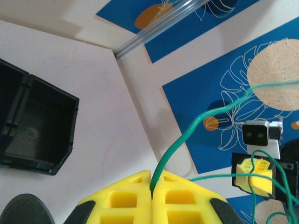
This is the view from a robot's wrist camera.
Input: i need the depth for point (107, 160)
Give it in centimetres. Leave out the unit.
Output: 56.5
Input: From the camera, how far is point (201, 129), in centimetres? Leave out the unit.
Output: 76.8
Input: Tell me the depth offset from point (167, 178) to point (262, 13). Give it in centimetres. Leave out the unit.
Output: 54.3
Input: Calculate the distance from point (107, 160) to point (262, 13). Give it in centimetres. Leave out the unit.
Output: 71.4
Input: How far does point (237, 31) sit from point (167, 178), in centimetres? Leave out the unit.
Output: 73.7
